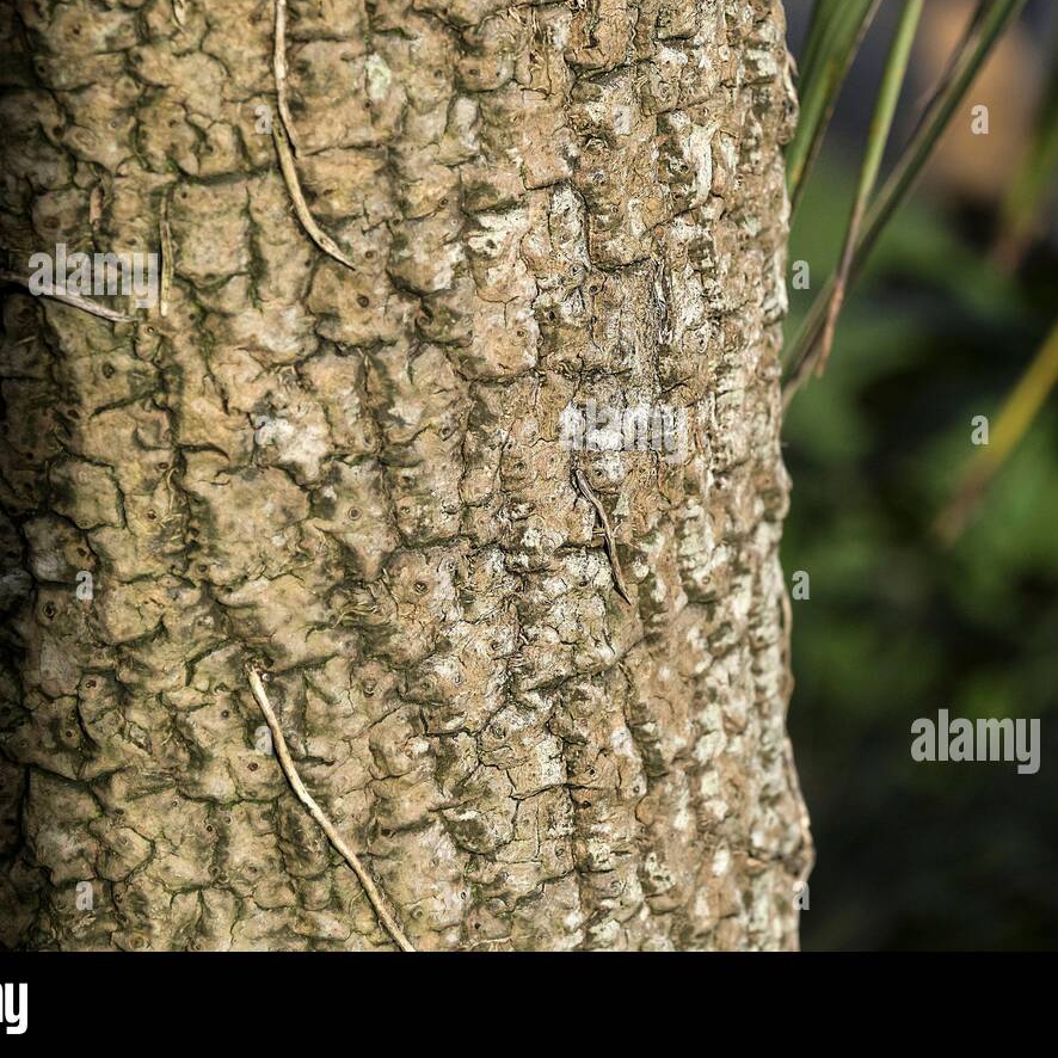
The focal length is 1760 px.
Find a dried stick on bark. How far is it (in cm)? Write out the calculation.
Location: (321, 816)
Opposite edges: (246, 670), (405, 949)
Apparent span = √((405 − 246)² + (949 − 670)²) = 321 px
True span ≈ 9.0 cm
Depth = focal length × true span / apparent span = 1760 × 9.0 / 321 = 49.3 cm
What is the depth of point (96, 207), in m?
0.451
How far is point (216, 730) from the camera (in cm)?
47.6
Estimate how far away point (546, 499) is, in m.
0.486
